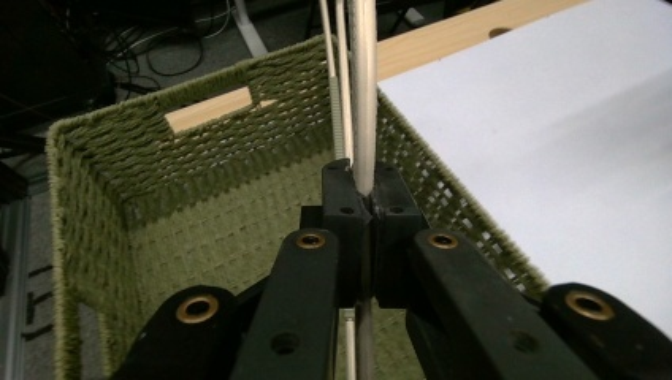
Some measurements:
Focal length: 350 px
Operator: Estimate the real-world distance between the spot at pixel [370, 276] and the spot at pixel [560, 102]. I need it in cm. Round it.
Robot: 46 cm
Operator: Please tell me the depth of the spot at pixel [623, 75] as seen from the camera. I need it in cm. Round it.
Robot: 46 cm
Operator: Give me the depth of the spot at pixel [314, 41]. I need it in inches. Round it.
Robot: 13 in
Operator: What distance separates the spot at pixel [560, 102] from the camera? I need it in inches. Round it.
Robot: 17 in
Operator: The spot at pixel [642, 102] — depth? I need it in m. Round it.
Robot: 0.43 m
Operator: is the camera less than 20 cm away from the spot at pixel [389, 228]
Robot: Yes
